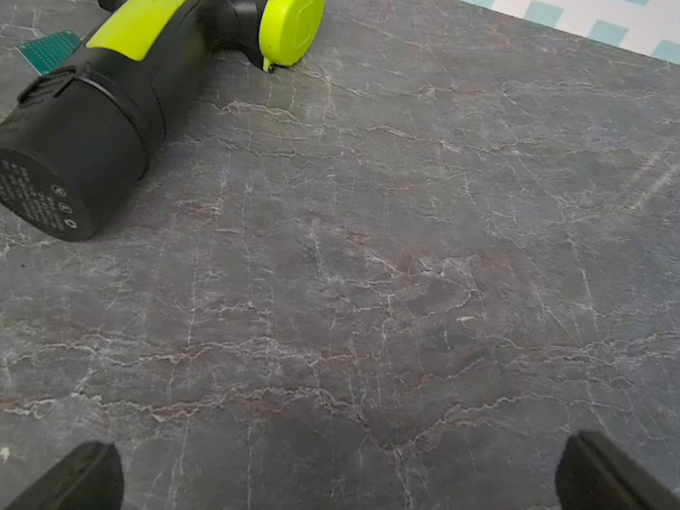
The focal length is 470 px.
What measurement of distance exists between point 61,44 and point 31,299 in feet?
0.503

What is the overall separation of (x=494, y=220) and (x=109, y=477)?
0.208m

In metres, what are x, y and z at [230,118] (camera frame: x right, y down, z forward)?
(-0.060, -0.070, 0.251)

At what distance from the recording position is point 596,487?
0.092 metres

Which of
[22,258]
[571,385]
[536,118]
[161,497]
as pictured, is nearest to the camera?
[161,497]

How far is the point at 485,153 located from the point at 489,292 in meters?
0.092

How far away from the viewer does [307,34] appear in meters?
0.272

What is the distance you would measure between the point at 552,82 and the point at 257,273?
0.269 meters

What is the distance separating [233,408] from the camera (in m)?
0.175

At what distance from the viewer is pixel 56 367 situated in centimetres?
17.0

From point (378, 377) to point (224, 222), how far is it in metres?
0.093

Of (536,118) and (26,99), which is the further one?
(536,118)

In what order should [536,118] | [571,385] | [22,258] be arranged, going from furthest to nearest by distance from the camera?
[536,118], [571,385], [22,258]

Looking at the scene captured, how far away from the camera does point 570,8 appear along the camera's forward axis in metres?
0.395

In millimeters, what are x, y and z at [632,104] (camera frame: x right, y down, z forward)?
(221, -107, 347)

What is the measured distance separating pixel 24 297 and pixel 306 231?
115 millimetres

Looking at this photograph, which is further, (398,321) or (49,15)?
(49,15)

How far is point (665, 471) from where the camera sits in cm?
19.7

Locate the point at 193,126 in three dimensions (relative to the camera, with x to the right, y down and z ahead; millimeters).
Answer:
(-77, -64, 244)

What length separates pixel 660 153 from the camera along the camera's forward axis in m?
0.319

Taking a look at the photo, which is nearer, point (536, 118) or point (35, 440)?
point (35, 440)

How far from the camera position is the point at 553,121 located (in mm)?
313

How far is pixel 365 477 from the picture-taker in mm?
172
